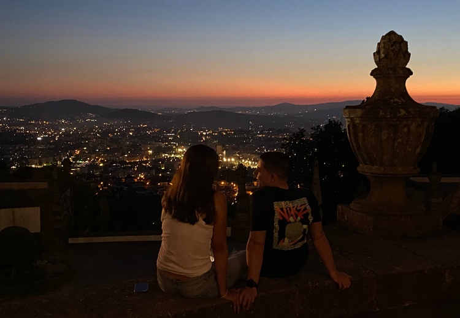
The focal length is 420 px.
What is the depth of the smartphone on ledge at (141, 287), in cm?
244.9
